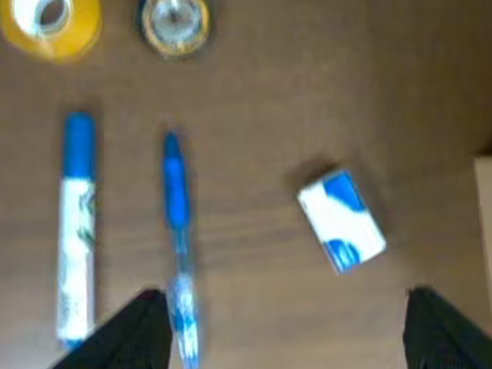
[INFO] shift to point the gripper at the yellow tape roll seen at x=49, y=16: 150 millimetres to the left, then 13 millimetres up
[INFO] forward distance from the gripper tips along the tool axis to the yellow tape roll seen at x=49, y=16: 225 millimetres
